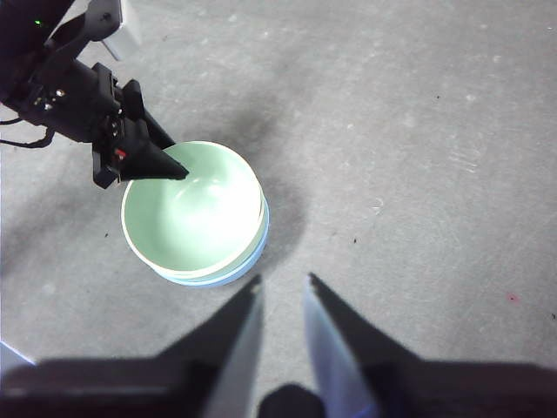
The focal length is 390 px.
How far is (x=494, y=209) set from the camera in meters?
0.426

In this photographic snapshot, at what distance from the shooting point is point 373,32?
0.604 meters

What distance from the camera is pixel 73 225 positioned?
497 mm

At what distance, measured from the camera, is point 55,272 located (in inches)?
18.31

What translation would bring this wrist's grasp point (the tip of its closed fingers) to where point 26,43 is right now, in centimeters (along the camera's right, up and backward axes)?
(-17.9, 14.0, -13.7)

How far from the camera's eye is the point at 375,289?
0.402m

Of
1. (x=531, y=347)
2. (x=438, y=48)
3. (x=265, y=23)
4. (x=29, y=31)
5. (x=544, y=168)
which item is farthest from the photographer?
(x=265, y=23)

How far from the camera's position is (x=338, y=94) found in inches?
21.60

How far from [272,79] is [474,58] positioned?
0.283 meters

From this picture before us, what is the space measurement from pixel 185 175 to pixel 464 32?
45.6cm

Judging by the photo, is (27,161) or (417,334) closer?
(417,334)

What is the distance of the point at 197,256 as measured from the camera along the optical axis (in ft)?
1.366

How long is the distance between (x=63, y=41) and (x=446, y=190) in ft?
1.287

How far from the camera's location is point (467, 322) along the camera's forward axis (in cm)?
37.3

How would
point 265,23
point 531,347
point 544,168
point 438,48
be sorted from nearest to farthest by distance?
point 531,347 → point 544,168 → point 438,48 → point 265,23

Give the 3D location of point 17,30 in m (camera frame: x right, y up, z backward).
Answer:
(-0.180, 0.120, -0.263)

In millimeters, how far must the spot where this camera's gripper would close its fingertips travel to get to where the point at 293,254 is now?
301

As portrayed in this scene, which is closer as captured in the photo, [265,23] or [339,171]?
[339,171]

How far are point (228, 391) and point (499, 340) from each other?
360mm

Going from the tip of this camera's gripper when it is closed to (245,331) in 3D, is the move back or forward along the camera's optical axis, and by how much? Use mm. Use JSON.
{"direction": "back", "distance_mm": 41}

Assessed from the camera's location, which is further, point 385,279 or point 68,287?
point 68,287

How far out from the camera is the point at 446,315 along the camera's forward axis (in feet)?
1.243

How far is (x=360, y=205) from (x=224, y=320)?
374mm

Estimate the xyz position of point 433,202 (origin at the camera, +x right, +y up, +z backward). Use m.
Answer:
(0.166, 0.006, -0.441)

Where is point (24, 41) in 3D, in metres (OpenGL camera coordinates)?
(-0.179, 0.115, -0.269)

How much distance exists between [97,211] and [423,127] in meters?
0.426

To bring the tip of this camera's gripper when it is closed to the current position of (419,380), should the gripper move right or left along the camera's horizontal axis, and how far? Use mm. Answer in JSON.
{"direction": "right", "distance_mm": 19}
